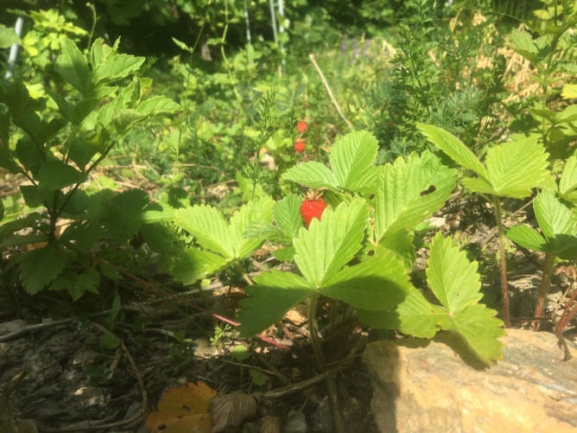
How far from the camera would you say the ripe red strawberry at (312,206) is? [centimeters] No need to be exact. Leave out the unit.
32
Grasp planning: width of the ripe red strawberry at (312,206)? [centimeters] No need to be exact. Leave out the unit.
1
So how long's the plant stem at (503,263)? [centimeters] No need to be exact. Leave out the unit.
6
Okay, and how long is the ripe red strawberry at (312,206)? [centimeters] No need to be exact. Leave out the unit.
2
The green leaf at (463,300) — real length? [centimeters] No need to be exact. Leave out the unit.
6
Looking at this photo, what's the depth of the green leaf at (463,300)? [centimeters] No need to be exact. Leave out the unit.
27
